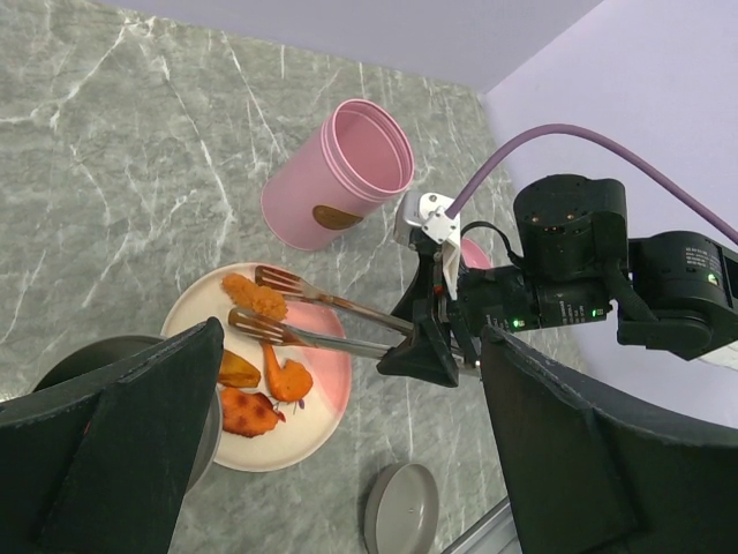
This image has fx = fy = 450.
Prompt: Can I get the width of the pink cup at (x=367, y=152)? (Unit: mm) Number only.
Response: 98

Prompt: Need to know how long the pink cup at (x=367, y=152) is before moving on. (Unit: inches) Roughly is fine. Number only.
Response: 7

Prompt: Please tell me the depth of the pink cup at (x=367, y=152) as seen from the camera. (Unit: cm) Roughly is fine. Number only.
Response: 52

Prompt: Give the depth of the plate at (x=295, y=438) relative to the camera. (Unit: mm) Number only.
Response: 457

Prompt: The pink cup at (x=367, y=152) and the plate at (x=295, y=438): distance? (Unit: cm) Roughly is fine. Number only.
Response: 32

